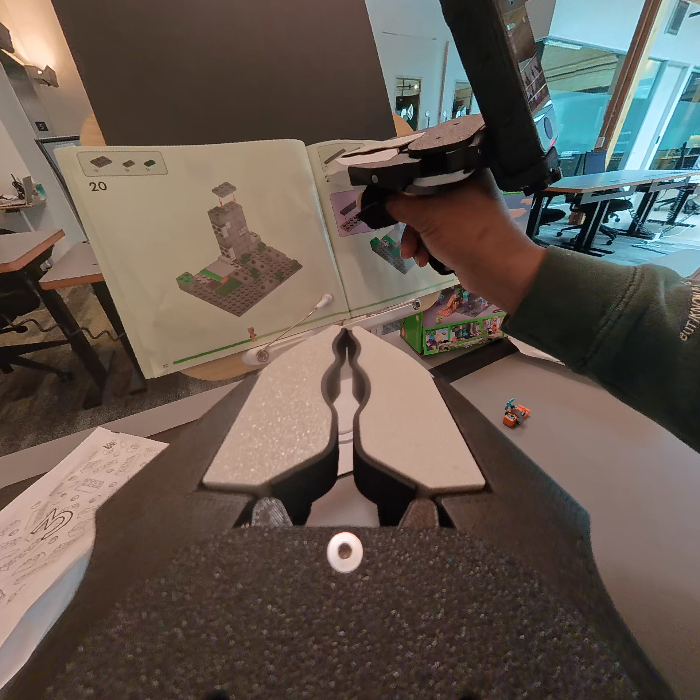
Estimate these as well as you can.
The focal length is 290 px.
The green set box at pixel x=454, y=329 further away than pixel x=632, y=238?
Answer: no
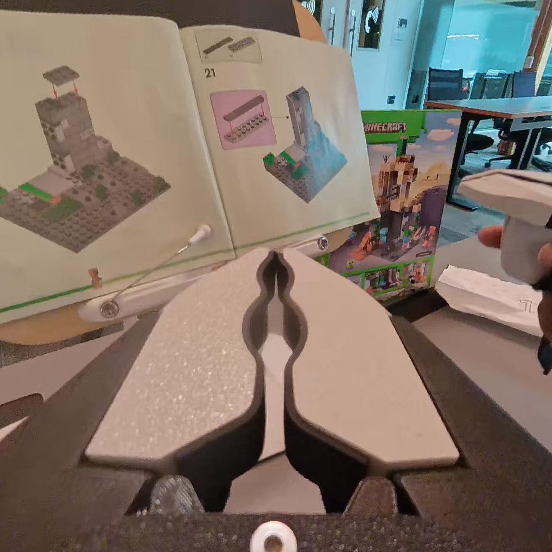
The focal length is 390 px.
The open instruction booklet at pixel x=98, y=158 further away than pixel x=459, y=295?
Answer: no
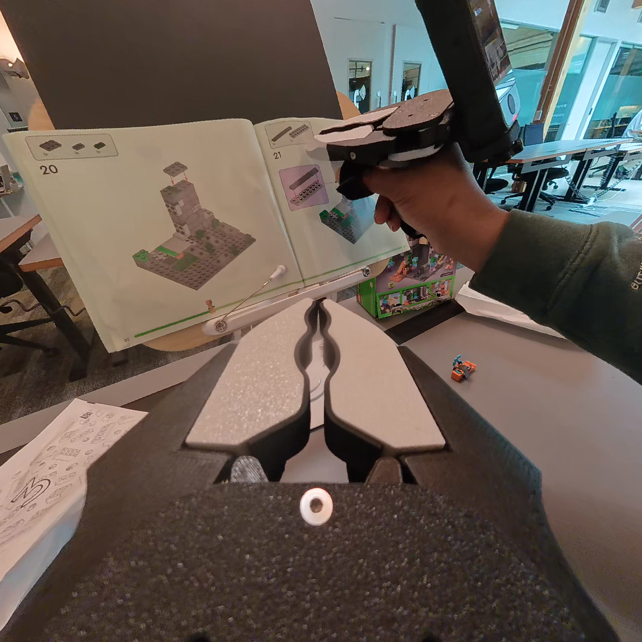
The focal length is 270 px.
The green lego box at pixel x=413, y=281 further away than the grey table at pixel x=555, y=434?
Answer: yes
